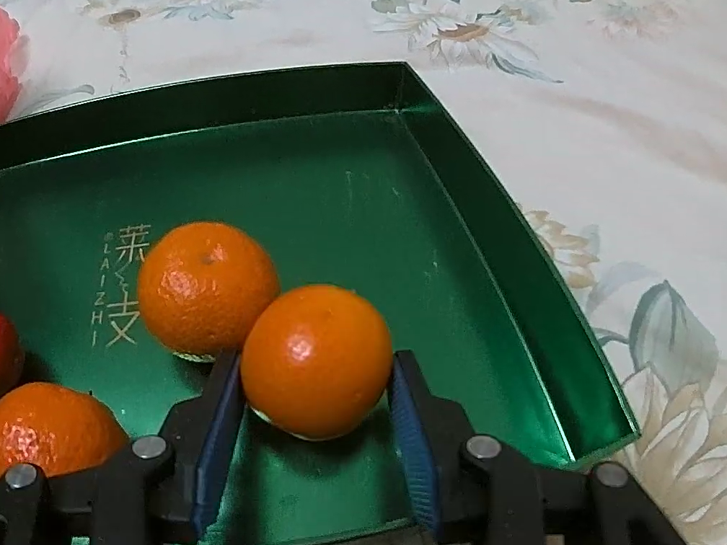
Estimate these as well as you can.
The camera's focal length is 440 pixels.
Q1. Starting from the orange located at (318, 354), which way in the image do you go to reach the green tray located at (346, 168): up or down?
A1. up

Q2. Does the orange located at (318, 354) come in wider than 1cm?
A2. yes

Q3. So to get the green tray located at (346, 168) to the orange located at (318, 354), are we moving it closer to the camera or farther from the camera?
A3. closer

